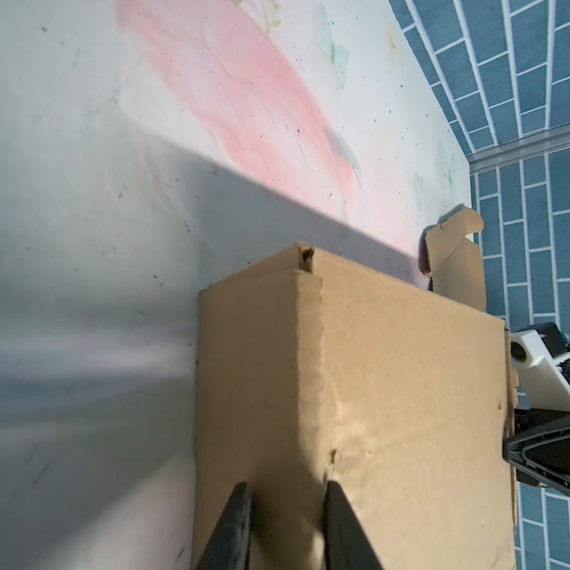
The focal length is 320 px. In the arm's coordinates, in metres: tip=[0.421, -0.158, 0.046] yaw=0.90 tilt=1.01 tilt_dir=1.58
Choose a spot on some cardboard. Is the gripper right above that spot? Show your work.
Cardboard: pixel (355, 375)
Spot straight below the gripper: (221, 474)
Gap right in the picture ≈ 0.034 m
Gap up in the picture ≈ 0.031 m
Picture right, in the arm's axes = (cos(yaw), sin(yaw)) = (cos(0.90), sin(0.90)) = (0.622, 0.783)
Picture up, in the arm's axes = (-sin(yaw), cos(yaw)) = (-0.783, 0.622)
Move = gap right * picture right + gap up * picture up = 0.034 * (0.622, 0.783) + 0.031 * (-0.783, 0.622) = (-0.003, 0.046) m
Target = tip + move = (0.421, -0.158) + (-0.003, 0.046) = (0.418, -0.112) m
Distance to move = sqrt((-0.003)^2 + 0.046^2) = 0.046 m
Lined up (within 0.02 m)? 0.046 >= 0.02, so no
